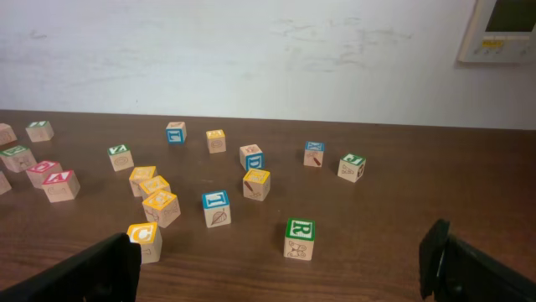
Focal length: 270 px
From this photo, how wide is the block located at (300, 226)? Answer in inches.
1.1 in
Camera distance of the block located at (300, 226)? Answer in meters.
0.295 m
